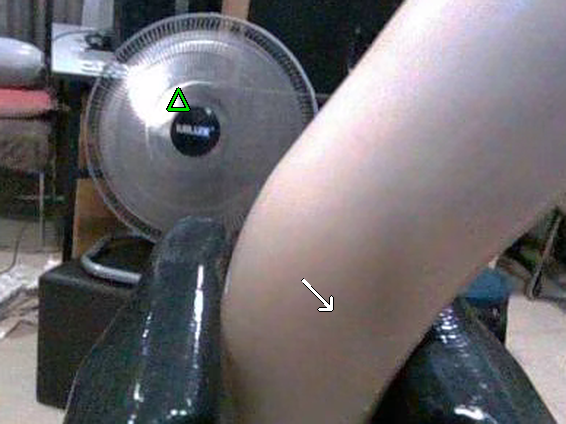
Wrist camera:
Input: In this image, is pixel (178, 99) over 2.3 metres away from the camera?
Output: No
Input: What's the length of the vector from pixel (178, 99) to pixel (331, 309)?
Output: Approximately 1.040 metres
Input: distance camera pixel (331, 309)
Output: Approximately 0.060 metres
